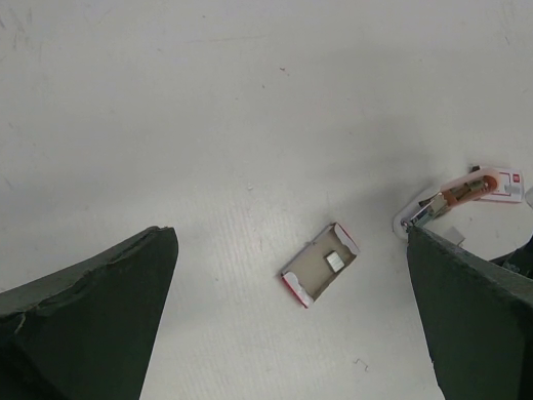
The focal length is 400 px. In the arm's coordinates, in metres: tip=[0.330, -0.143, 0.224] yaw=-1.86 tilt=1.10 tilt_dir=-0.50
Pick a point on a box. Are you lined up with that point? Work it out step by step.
Box: at (332, 251)
Where the gripper would land if lowered vertically: (198, 247)
Error right in the image ≈ 0.124 m
Error up in the image ≈ -0.003 m
Image right, in the arm's axes = (cos(yaw), sin(yaw)) = (cos(-1.86), sin(-1.86)) = (-0.285, -0.958)
Image up, in the arm's axes = (-sin(yaw), cos(yaw)) = (0.958, -0.285)
Move = error right × image right + error up × image up = 0.124 × (-0.285, -0.958) + (-0.003) × (0.958, -0.285) = (-0.038, -0.118) m
Target = tip + move = (0.330, -0.143) + (-0.038, -0.118) = (0.292, -0.261) m
Distance to move = √((-0.038)² + (-0.118)²) = 0.124 m
Lined up (within 0.02 m)? 0.124 ≥ 0.02, so no
